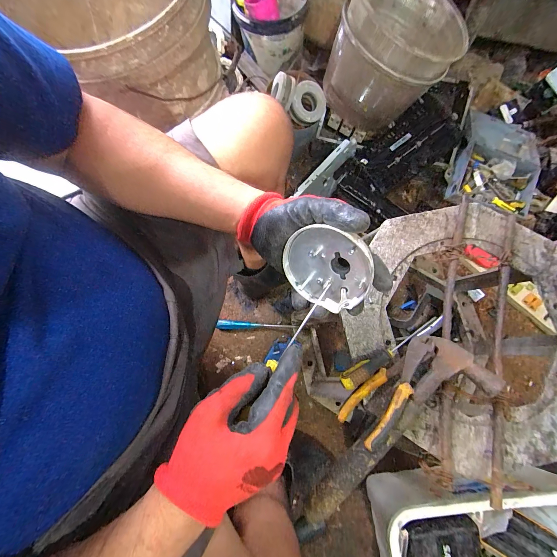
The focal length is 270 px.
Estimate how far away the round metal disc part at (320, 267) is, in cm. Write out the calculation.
Opposite edges: (283, 268), (374, 268)
Real span across the view: about 9.4 cm
Span in pixels = 374 - 283 = 91 px
Distance = focal length * real span / span in pixels = 270 * 9.4 / 91 = 27.9 cm
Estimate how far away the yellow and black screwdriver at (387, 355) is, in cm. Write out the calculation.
Opposite edges: (342, 385), (441, 315)
Real span across the view: about 17.9 cm
Span in pixels = sqrt((441 - 342)^2 + (385 - 315)^2) = 121 px
Distance = focal length * real span / span in pixels = 270 * 17.9 / 121 = 39.9 cm
